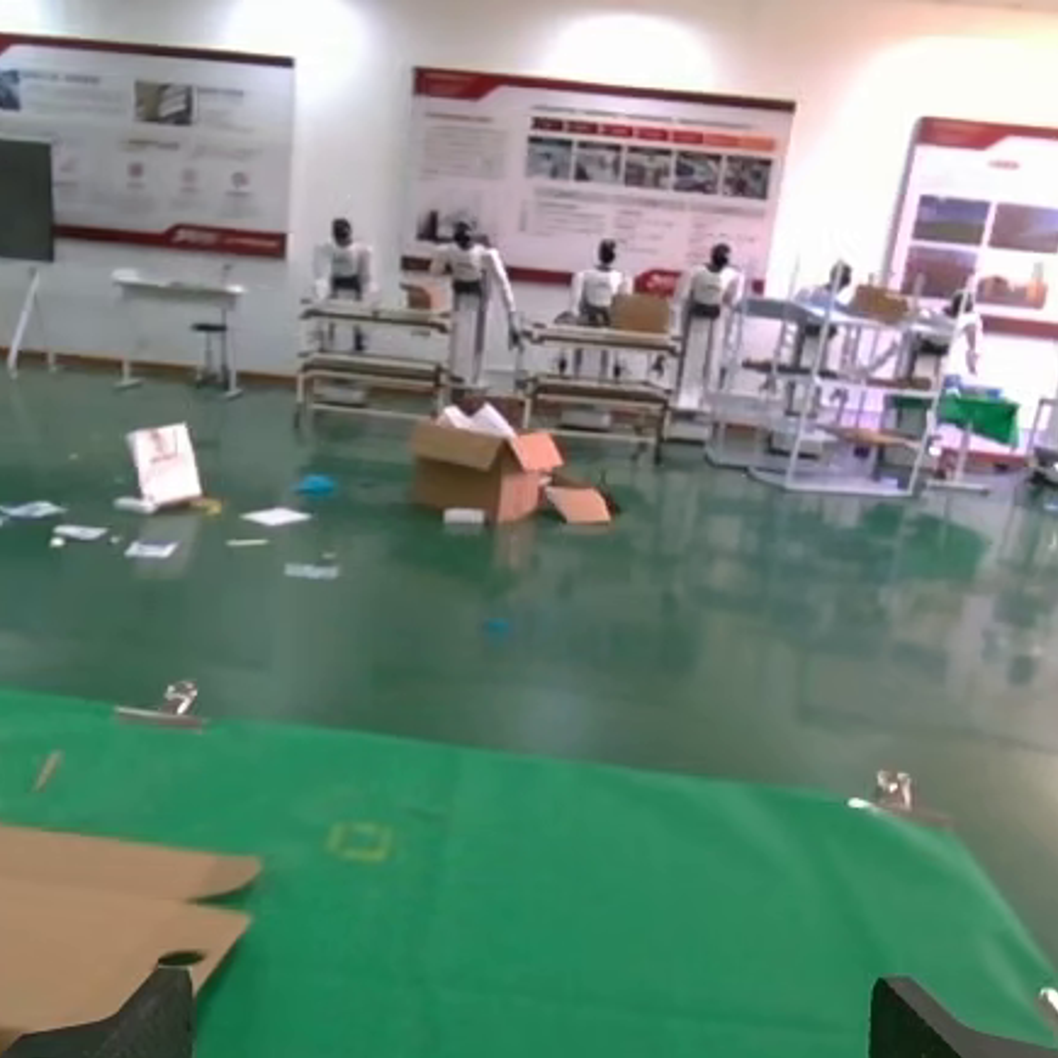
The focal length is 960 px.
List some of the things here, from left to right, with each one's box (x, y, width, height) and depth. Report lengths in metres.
1. white desk: [112, 270, 134, 122], 7.531 m
2. stool: [192, 314, 49, 85], 7.755 m
3. metal rack: [294, 302, 158, 124], 6.775 m
4. humanoid robot: [314, 216, 63, 137], 7.038 m
5. wall poster board: [401, 68, 394, 224], 7.423 m
6. brown cardboard box: [411, 421, 151, 102], 4.392 m
7. humanoid robot: [430, 221, 90, 166], 7.094 m
8. metal rack: [518, 323, 161, 139], 6.845 m
9. humanoid robot: [569, 238, 63, 139], 6.760 m
10. brown cardboard box: [610, 294, 61, 42], 6.759 m
11. humanoid robot: [674, 243, 68, 166], 6.993 m
12. metal rack: [708, 297, 245, 202], 7.101 m

